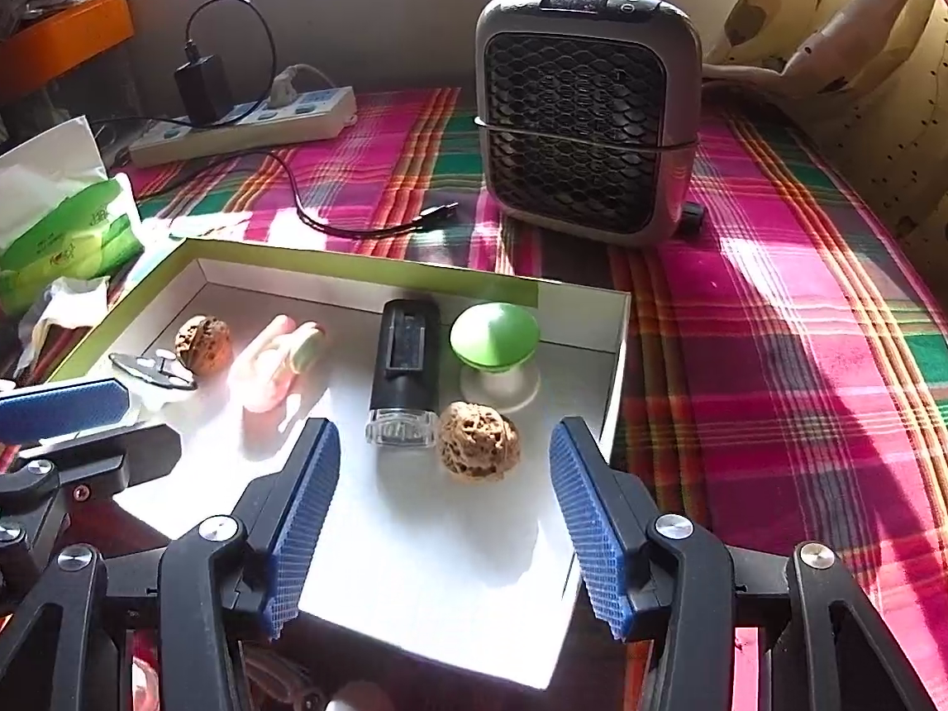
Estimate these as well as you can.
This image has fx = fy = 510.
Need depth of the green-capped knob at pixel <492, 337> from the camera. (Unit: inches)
7.4 in

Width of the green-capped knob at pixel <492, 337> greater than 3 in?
no

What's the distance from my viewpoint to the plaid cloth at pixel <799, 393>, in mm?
181 mm

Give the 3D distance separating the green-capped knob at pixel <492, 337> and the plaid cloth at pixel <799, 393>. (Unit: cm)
14.2 cm

